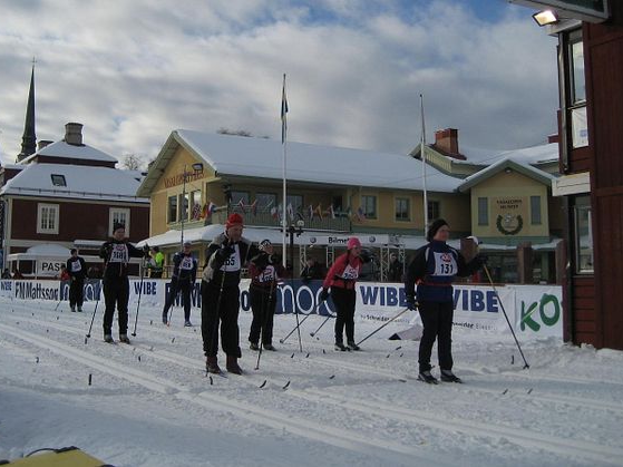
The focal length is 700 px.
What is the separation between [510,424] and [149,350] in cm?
577

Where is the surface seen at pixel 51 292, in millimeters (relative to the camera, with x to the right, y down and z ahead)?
(-11622, 2645, 30671)

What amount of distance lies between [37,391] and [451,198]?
121 feet

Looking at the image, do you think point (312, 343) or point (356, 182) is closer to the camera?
point (312, 343)

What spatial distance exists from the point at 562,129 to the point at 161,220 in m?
32.6

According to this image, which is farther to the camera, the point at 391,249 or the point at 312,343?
the point at 391,249

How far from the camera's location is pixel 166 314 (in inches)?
601

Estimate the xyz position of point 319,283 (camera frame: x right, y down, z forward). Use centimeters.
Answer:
(20, 134, 1859)

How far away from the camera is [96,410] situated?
5742mm

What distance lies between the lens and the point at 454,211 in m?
41.5

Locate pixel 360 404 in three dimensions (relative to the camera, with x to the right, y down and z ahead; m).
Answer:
(0.44, 1.53, 6.29)

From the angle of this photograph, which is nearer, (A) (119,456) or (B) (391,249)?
(A) (119,456)

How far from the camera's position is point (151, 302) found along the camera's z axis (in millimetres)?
24414

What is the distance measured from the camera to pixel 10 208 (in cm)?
5056

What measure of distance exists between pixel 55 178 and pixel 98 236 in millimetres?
5779

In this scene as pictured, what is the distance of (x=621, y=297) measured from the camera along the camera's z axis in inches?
384

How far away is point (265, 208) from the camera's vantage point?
36.1 metres

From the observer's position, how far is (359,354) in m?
10.1

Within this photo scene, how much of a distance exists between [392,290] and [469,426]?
1130cm

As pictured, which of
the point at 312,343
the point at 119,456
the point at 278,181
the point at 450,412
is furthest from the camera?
the point at 278,181

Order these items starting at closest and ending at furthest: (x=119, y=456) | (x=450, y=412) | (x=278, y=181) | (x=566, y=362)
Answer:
(x=119, y=456), (x=450, y=412), (x=566, y=362), (x=278, y=181)

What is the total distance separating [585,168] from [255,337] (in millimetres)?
5980

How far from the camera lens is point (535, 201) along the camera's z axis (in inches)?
1541
